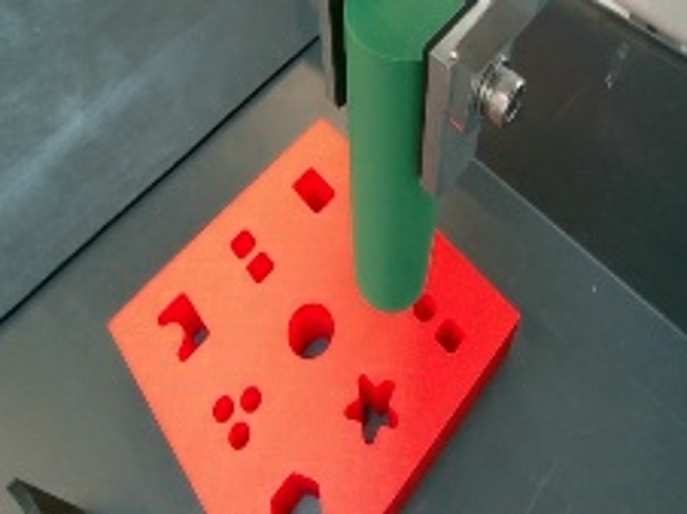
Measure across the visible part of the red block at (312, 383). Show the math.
True span ≈ 23.3 cm
Endpoints: (180, 251), (412, 483)
Span in pixels = √((412 − 180)² + (483 − 251)²) = 328 px
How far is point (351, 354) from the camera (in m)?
0.348
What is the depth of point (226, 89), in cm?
52.1
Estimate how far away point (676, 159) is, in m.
0.337
